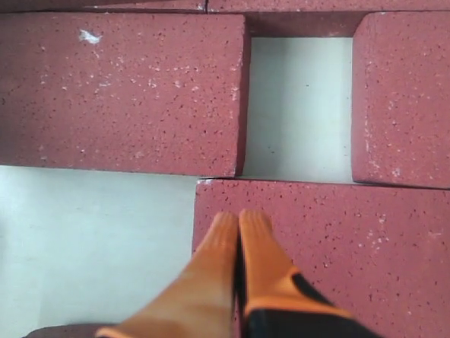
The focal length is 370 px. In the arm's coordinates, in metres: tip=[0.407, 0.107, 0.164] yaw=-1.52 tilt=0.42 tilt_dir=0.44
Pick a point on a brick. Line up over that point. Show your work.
Brick: pixel (137, 92)
Going straight down, the gripper lands at: (271, 193)
Gap right in the picture ≈ -0.099 m
Gap up in the picture ≈ 0.070 m
Picture right, in the arm's axes = (cos(yaw), sin(yaw)) = (cos(-1.52), sin(-1.52)) = (0.051, -0.999)
Picture up, in the arm's axes = (-sin(yaw), cos(yaw)) = (0.999, 0.051)
Move = gap right * picture right + gap up * picture up = -0.099 * (0.051, -0.999) + 0.070 * (0.999, 0.051) = (0.065, 0.102) m
Goal = tip + move = (0.407, 0.107) + (0.065, 0.102) = (0.472, 0.209) m
Distance to move = sqrt(0.065^2 + 0.102^2) = 0.121 m
Lined up to begin with (within 0.02 m)? 0.121 >= 0.02, so no
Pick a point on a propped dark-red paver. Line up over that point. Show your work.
Propped dark-red paver: pixel (396, 254)
Going straight down, the gripper lands at: (271, 193)
Gap right in the picture ≈ 0.080 m
Gap up in the picture ≈ -0.036 m
Picture right, in the arm's axes = (cos(yaw), sin(yaw)) = (cos(-1.52), sin(-1.52)) = (0.051, -0.999)
Picture up, in the arm's axes = (-sin(yaw), cos(yaw)) = (0.999, 0.051)
Move = gap right * picture right + gap up * picture up = 0.080 * (0.051, -0.999) + (-0.036) * (0.999, 0.051) = (-0.032, -0.082) m
Goal = tip + move = (0.407, 0.107) + (-0.032, -0.082) = (0.375, 0.025) m
Distance to move = sqrt((-0.032)^2 + (-0.082)^2) = 0.088 m
Lined up to begin with (within 0.02 m)? 0.088 >= 0.02, so no
